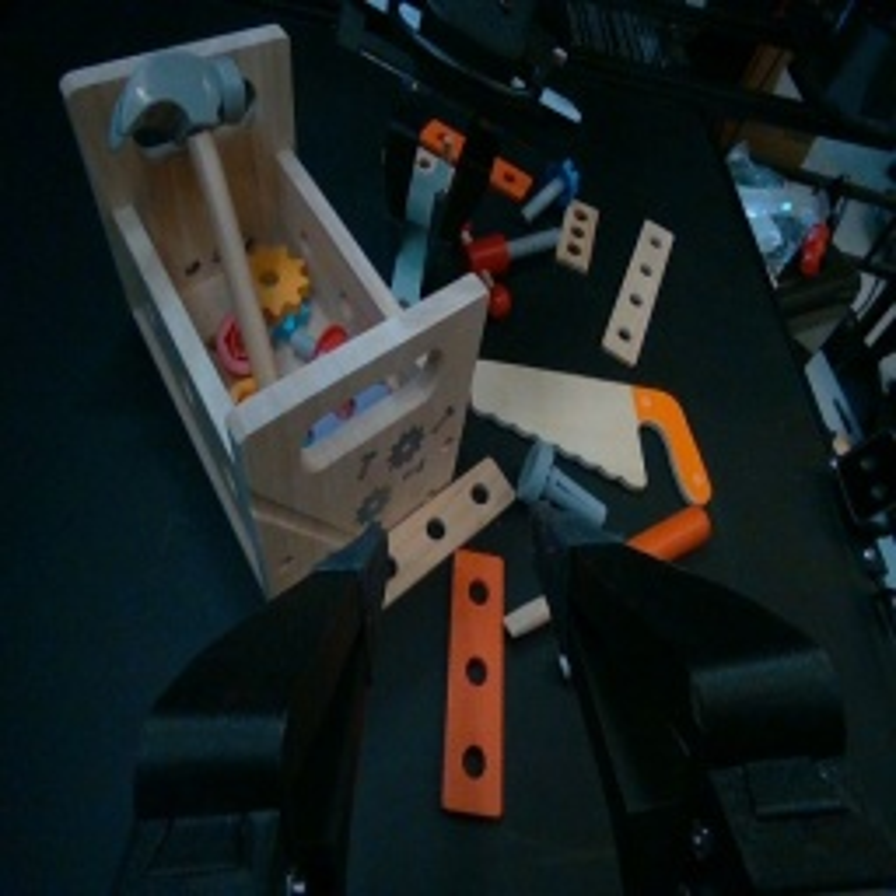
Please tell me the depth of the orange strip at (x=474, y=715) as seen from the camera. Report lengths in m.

0.289m

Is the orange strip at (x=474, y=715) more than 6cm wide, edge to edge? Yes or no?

no

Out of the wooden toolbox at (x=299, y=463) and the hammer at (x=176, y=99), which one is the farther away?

the hammer

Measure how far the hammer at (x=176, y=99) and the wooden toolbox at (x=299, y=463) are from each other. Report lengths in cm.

16.1cm

